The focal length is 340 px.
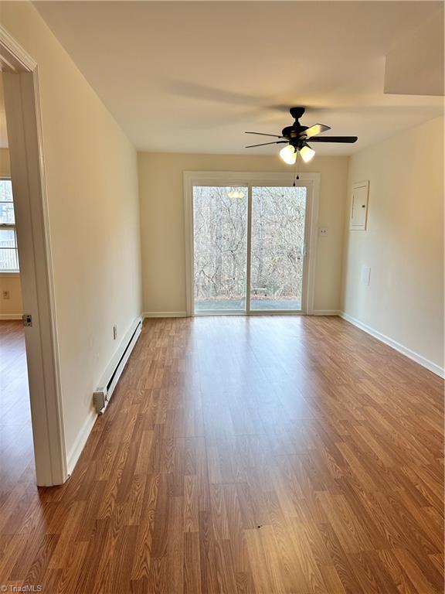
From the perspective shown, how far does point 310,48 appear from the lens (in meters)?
2.00

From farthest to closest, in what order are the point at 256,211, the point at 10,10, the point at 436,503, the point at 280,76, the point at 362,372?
the point at 256,211
the point at 362,372
the point at 280,76
the point at 436,503
the point at 10,10

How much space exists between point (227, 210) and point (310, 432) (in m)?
3.70

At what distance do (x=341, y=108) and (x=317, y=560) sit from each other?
130 inches

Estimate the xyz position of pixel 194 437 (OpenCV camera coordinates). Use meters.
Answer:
(-0.19, 0.95, 2.28)

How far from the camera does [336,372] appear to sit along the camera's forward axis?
3.34 m

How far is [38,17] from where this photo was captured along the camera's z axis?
5.48 feet

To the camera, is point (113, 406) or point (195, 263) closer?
point (113, 406)

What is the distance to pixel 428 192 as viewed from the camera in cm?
343

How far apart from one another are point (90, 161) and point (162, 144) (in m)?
2.12

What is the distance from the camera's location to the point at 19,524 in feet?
5.27

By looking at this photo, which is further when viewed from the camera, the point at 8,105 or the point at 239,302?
the point at 239,302

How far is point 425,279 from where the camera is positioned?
11.4 feet

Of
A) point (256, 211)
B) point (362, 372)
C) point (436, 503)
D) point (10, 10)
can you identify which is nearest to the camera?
point (10, 10)

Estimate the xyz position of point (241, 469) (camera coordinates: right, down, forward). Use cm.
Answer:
(11, 102, 198)

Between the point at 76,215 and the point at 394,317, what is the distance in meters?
3.60

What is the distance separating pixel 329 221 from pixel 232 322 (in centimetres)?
220

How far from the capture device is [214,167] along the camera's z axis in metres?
5.05

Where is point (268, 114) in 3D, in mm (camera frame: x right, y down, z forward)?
(431, -1713, 3162)

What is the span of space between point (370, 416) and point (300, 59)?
2522 millimetres

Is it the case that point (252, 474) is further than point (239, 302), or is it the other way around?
point (239, 302)

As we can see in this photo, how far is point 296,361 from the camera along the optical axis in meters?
3.61

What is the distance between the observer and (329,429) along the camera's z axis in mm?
2381
